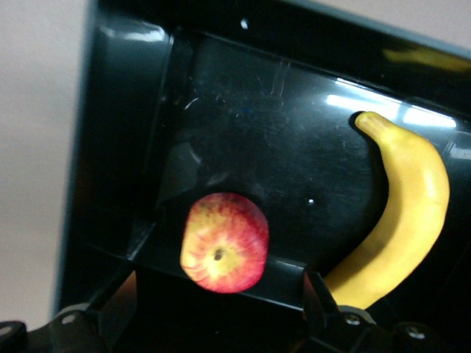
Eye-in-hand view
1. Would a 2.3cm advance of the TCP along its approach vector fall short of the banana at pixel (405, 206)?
yes
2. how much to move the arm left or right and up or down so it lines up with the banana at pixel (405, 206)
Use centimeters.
13.8cm to the right and 3.7cm up
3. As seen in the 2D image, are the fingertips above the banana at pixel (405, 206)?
no
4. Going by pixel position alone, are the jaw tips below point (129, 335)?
no
